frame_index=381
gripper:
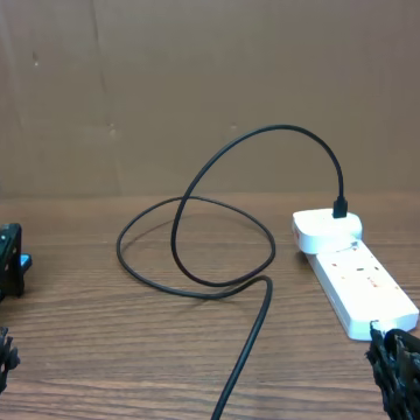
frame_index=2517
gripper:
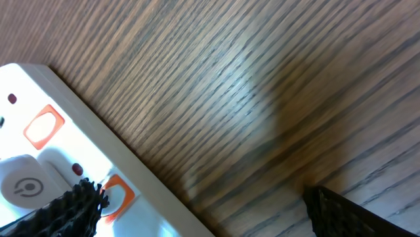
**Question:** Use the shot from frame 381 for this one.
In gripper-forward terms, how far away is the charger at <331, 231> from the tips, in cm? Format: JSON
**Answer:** {"estimate_cm": 28.4}

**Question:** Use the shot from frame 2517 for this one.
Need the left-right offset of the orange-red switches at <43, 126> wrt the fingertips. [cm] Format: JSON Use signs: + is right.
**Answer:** {"right_cm": -8.8}

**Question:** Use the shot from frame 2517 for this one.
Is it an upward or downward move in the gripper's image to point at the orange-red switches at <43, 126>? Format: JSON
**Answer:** {"estimate": "up"}

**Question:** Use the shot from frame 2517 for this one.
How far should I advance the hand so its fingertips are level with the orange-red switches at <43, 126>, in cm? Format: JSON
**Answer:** {"estimate_cm": 2.8}

